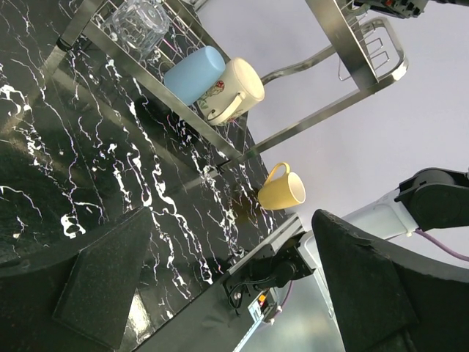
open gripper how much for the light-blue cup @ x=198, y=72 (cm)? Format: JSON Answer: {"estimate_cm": 6.9}
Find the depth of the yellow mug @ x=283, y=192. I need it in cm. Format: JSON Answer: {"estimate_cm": 69.2}
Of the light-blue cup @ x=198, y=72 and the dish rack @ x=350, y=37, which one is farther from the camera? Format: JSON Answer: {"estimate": "light-blue cup"}
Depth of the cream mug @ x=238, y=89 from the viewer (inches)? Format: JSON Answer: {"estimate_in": 21.8}
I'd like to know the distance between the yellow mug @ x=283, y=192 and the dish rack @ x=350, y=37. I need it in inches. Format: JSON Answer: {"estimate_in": 14.7}
